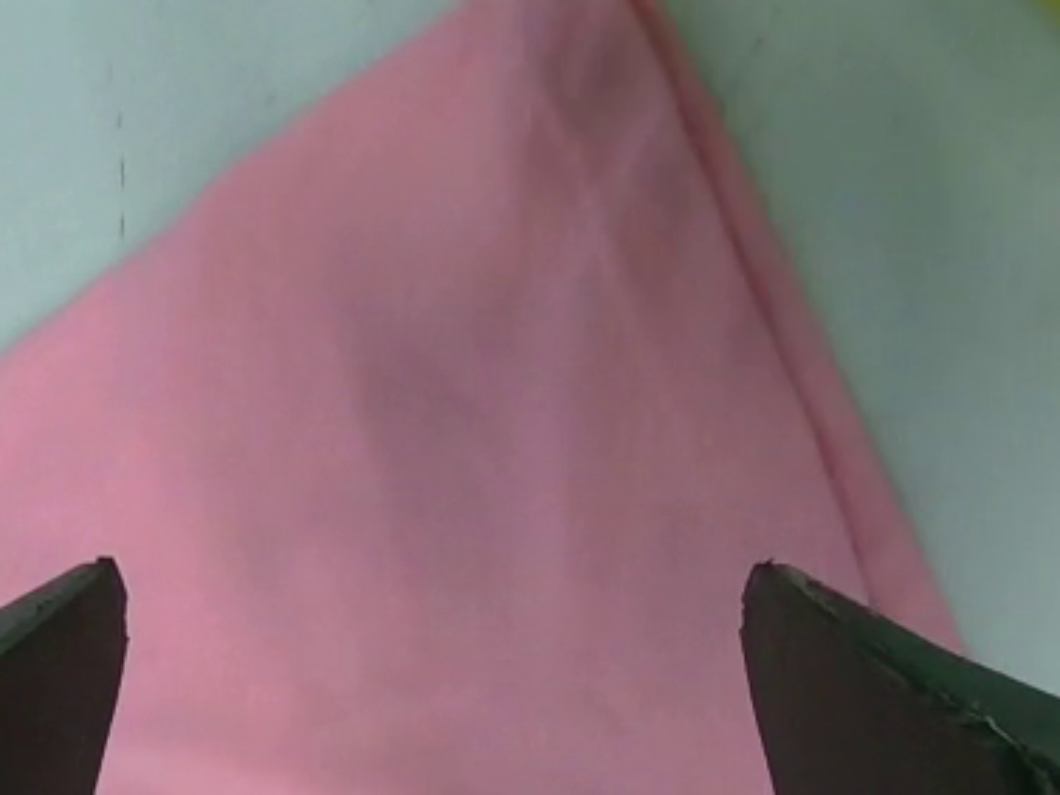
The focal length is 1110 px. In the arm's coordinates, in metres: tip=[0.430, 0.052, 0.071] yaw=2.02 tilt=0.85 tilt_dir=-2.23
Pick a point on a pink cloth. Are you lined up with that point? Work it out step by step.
Pink cloth: at (438, 435)
Spot straight below the gripper: (564, 523)
Gap right in the image: about -0.024 m
Gap up in the image: about 0.014 m
Image right, in the arm's axes = (cos(yaw), sin(yaw)) = (cos(2.02), sin(2.02)) = (-0.434, 0.901)
Image up, in the arm's axes = (-sin(yaw), cos(yaw)) = (-0.901, -0.434)
Move = gap right * image right + gap up * image up = -0.024 * (-0.434, 0.901) + 0.014 * (-0.901, -0.434) = (-0.002, -0.028) m
Goal = tip + move = (0.430, 0.052) + (-0.002, -0.028) = (0.428, 0.024) m
Distance to move = sqrt((-0.002)^2 + (-0.028)^2) = 0.028 m
Lined up (within 0.02 m)? 0.028 >= 0.02, so no
